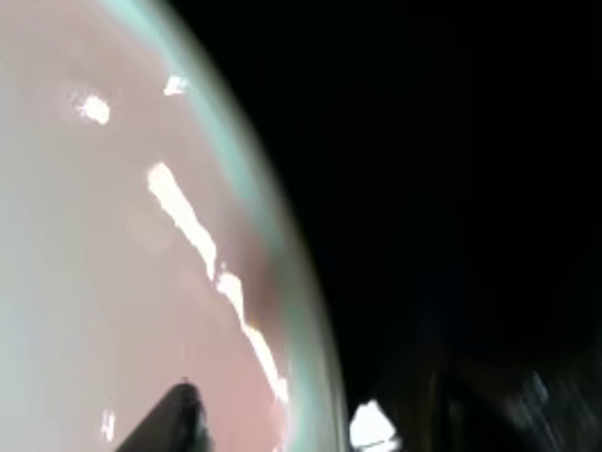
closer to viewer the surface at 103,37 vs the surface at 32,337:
The surface at 103,37.
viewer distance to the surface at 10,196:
11.5 centimeters.
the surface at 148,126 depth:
10.6 centimeters.
